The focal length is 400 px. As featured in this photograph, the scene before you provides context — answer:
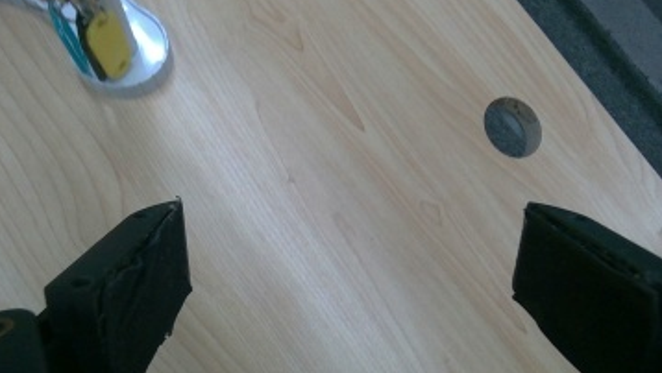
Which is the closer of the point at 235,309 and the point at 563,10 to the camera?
the point at 235,309

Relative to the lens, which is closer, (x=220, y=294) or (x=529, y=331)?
(x=220, y=294)

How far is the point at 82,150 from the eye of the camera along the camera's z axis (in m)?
0.23

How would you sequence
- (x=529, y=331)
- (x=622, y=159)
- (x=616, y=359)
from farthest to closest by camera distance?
(x=622, y=159), (x=529, y=331), (x=616, y=359)

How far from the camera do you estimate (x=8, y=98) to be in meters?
0.23

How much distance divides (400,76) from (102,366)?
0.28 m

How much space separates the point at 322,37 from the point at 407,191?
12.6 centimetres

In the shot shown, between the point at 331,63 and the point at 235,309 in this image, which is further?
the point at 331,63

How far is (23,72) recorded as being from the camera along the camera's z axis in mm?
234

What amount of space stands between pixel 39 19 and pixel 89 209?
127 mm

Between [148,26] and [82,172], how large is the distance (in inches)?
3.91

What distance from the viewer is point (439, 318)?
0.26 meters

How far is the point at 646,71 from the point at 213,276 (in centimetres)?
141.3

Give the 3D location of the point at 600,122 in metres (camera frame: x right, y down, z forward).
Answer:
(0.221, -0.052, 0.338)

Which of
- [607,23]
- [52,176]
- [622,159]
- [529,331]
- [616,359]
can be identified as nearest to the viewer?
[616,359]

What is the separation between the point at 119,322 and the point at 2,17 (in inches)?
10.77

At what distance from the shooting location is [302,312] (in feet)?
0.79

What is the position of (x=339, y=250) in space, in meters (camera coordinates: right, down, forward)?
(0.005, 0.041, 0.256)

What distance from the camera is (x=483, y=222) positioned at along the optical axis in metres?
0.29

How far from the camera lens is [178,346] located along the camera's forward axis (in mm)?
220

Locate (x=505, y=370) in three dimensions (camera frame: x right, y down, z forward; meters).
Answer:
(0.115, 0.122, 0.266)

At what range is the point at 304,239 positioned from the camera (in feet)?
0.83

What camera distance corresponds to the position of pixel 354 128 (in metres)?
0.28
